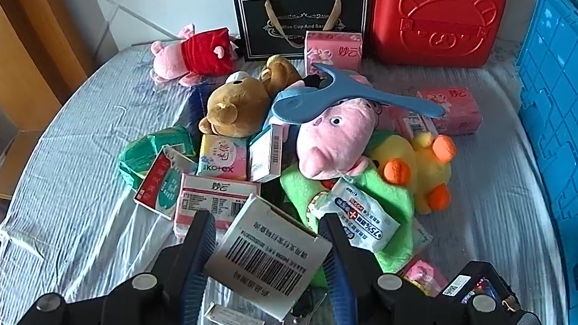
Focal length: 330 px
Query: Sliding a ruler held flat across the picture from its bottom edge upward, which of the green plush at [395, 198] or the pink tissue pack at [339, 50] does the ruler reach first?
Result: the green plush
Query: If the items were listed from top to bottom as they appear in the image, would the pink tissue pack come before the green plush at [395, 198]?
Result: yes
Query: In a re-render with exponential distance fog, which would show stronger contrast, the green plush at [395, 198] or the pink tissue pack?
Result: the green plush
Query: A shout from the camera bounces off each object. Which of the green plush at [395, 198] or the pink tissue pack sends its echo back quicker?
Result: the green plush
